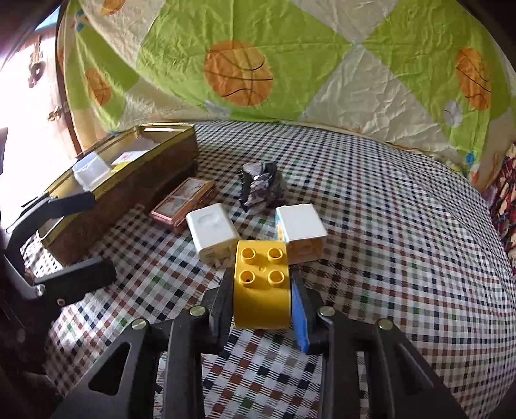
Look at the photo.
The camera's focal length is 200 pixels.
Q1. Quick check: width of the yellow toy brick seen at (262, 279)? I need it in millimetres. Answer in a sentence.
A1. The estimated width of the yellow toy brick seen at (262, 279) is 30 millimetres.

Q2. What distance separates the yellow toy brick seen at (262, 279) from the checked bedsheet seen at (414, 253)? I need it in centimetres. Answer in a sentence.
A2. Measured point to point, the yellow toy brick seen at (262, 279) and the checked bedsheet seen at (414, 253) are 16.7 centimetres apart.

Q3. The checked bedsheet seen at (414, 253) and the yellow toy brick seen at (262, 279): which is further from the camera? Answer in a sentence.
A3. Measured from the camera, the farther of the checked bedsheet seen at (414, 253) and the yellow toy brick seen at (262, 279) is the checked bedsheet.

